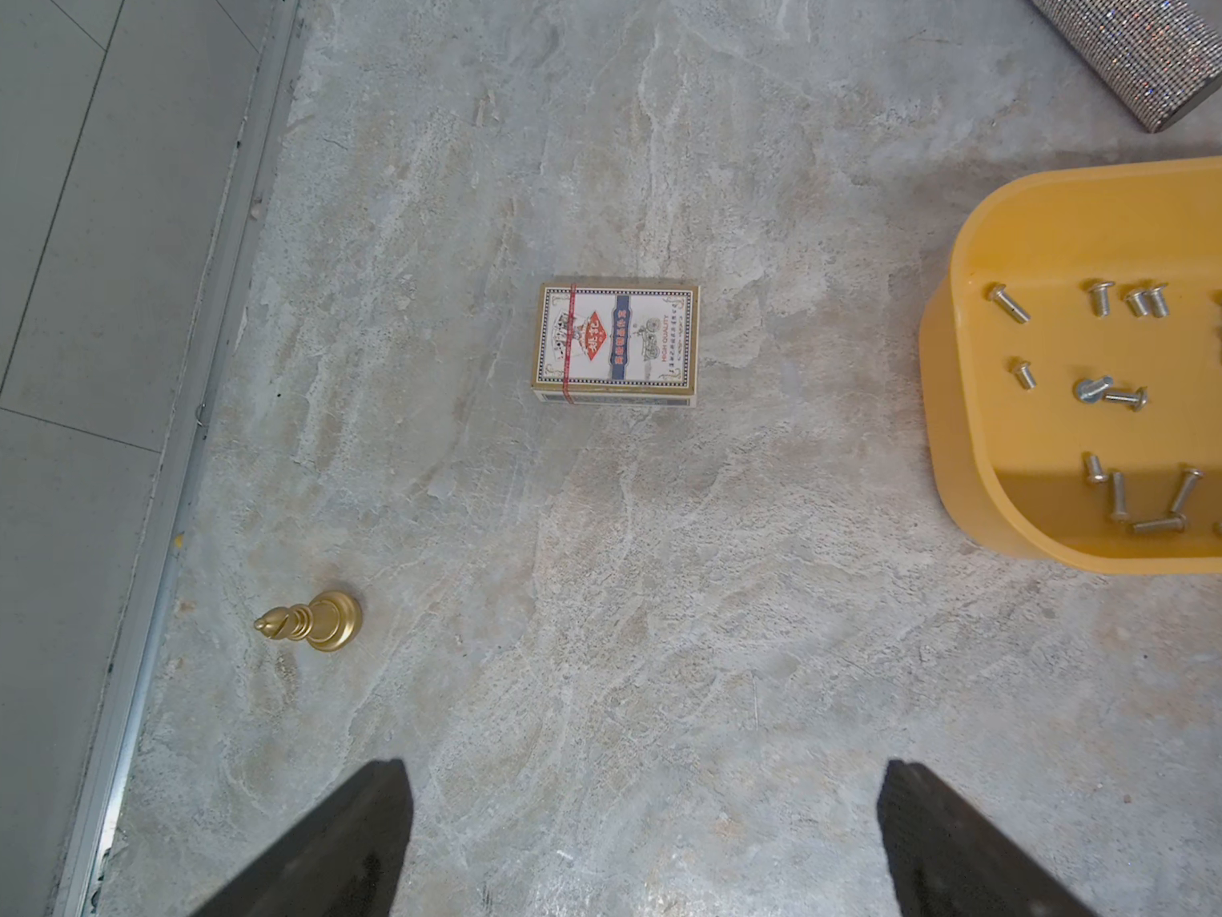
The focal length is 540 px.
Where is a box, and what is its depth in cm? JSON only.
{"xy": [617, 337], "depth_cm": 28.3}
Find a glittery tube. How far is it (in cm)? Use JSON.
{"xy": [1129, 23], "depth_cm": 27.9}
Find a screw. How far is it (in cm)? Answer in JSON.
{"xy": [996, 294], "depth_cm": 28.1}
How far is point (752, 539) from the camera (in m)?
0.276
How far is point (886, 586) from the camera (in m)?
0.266
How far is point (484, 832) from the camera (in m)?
0.259
